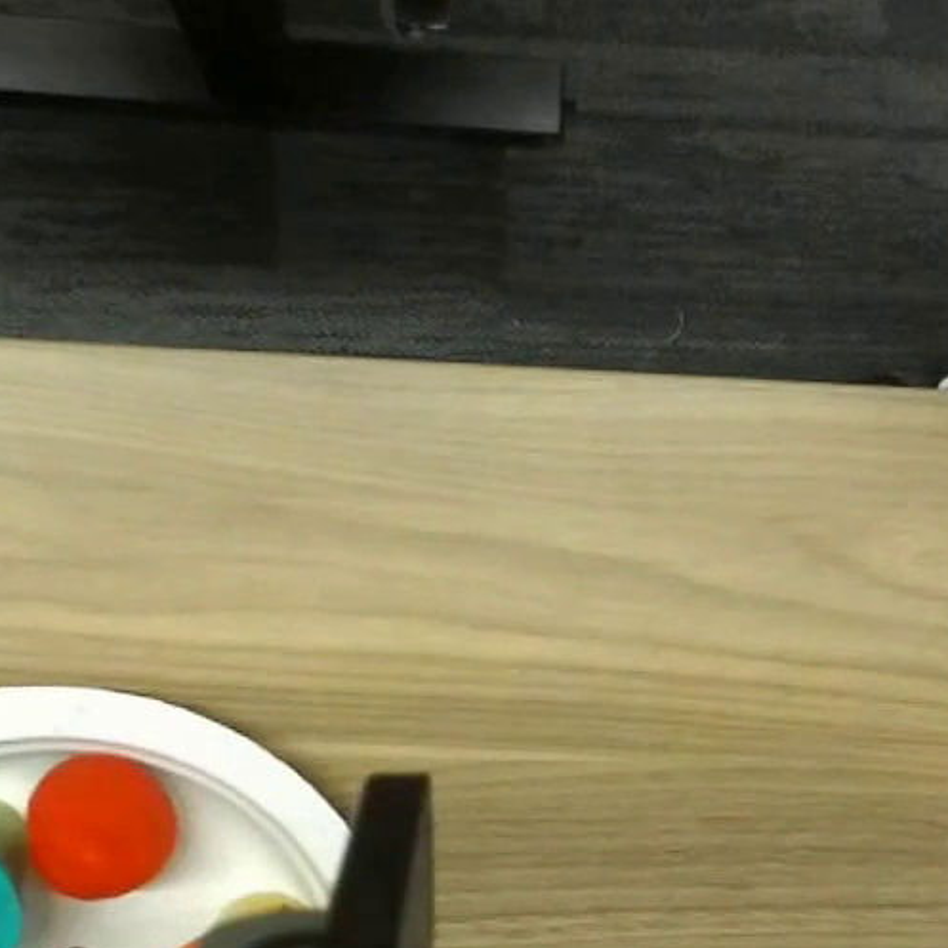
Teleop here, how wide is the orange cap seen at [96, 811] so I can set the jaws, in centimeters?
Around 4.5cm.
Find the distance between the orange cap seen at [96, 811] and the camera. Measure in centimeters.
Around 43.1cm.
